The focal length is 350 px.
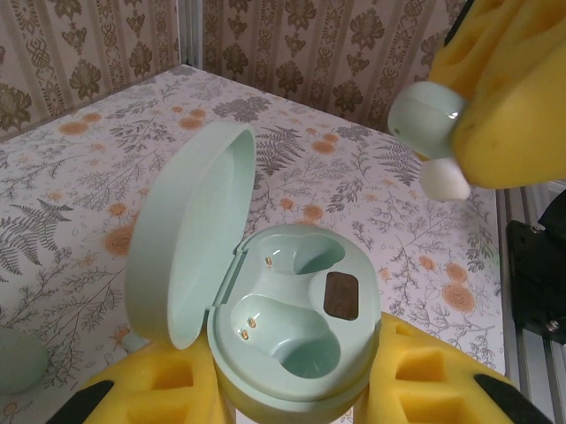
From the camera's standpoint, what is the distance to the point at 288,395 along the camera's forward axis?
6.3 centimetres

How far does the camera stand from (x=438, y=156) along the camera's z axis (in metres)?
0.07

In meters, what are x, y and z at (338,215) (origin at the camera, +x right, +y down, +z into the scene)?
(0.074, 0.004, 0.488)

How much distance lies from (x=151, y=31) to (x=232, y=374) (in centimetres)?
81.8

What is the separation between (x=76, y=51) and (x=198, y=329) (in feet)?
2.25

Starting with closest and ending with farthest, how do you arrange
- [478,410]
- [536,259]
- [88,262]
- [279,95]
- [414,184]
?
[478,410] → [88,262] → [536,259] → [414,184] → [279,95]

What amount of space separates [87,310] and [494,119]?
0.37m

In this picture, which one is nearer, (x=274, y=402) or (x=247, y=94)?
(x=274, y=402)

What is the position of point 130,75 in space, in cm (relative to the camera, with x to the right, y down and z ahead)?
(-32.4, -28.5, 71.1)

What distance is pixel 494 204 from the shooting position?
1.864ft

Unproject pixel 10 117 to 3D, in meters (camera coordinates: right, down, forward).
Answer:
(-0.426, -0.146, 0.527)

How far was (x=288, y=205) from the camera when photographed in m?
0.49

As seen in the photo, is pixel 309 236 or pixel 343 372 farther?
pixel 309 236

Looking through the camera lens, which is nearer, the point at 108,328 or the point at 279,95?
the point at 108,328

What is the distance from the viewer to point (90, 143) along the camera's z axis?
0.52m

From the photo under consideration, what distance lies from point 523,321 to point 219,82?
685mm

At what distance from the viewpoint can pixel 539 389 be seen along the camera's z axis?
1.127 ft

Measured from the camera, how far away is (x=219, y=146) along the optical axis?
0.07 m

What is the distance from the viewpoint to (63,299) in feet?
1.09

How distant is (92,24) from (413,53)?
0.58 metres

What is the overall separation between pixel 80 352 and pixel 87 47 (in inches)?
21.18

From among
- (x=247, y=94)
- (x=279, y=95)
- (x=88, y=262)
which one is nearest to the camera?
(x=88, y=262)

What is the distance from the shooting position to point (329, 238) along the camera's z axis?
4.11 inches
